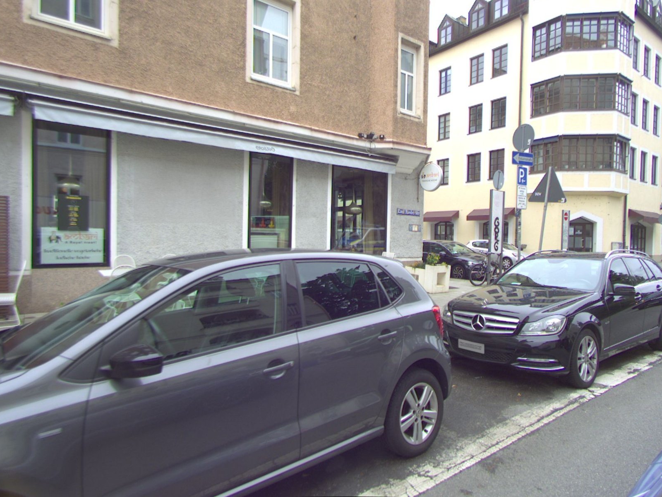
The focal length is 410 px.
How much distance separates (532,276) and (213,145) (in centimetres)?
663

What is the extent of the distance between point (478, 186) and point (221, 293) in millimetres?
26204

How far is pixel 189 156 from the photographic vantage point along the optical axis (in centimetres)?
838

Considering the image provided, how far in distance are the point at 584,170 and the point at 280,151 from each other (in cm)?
1972

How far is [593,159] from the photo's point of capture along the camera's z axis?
22.1 meters

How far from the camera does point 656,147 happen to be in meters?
25.8

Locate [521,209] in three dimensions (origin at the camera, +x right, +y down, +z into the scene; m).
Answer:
(11.59, -2.27, 24.47)

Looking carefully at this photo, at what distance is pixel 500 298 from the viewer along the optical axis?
15.4ft

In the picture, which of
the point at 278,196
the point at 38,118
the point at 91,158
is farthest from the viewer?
the point at 278,196

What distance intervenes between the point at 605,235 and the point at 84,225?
24433mm

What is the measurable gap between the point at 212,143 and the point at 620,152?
2294 centimetres

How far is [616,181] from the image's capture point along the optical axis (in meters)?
21.6

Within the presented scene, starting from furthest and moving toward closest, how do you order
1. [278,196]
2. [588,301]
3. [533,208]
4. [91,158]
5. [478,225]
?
[478,225] → [533,208] → [278,196] → [91,158] → [588,301]

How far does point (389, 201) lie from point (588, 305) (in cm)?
760

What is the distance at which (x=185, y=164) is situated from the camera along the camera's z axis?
8360mm

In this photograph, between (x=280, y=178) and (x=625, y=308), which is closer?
(x=625, y=308)

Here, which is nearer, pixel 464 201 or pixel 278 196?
pixel 278 196

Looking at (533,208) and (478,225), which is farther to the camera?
(478,225)

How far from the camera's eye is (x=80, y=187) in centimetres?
742

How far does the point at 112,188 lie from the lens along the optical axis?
7.67 metres

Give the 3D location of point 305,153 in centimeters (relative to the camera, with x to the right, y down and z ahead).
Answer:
(-58, -214, 968)

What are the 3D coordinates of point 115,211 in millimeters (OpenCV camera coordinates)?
(-3952, -657, 7709)

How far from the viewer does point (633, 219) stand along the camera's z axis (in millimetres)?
23866
